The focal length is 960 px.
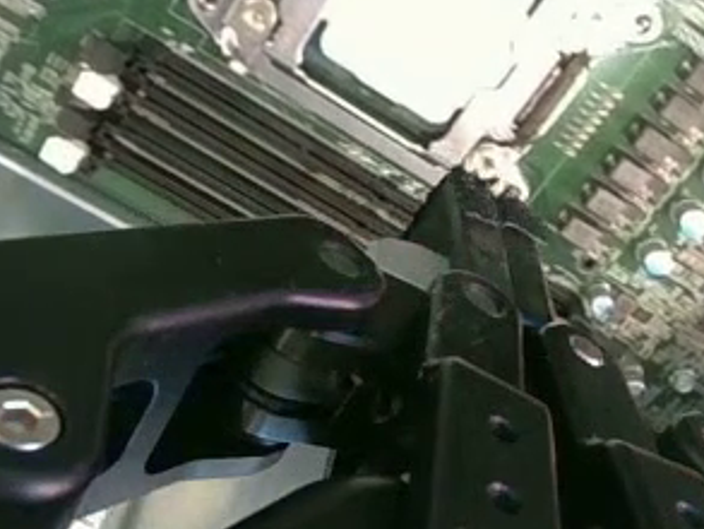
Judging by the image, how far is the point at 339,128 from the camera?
10.00 inches

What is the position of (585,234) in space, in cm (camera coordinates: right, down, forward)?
(6.4, -0.8, 25.9)

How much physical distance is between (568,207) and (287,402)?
171 millimetres

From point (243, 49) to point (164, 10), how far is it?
0.071 ft

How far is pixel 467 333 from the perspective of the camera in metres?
0.111

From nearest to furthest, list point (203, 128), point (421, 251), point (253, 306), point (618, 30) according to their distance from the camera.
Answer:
point (253, 306) < point (421, 251) < point (618, 30) < point (203, 128)

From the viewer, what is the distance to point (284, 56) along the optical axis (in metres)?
0.240

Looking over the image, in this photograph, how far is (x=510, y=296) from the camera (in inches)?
5.05

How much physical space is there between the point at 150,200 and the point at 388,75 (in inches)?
3.01

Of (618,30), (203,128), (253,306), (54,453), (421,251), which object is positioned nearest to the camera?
(54,453)

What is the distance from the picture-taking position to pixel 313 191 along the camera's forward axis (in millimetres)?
263

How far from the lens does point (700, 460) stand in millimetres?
109

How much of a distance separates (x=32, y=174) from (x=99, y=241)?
0.585 ft

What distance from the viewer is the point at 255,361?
10.6 centimetres

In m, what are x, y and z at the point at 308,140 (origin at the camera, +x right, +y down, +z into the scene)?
(-0.011, -0.033, 0.256)

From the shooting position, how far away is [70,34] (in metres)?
0.248

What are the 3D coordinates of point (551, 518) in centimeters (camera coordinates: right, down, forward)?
(1.7, 2.2, 8.2)

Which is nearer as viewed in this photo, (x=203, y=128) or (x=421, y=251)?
(x=421, y=251)

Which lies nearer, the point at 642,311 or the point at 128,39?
the point at 128,39

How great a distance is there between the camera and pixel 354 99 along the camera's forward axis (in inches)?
9.72

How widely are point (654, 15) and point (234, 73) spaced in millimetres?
107

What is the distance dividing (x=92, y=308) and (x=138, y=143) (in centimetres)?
18.0

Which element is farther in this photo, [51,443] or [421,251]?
[421,251]
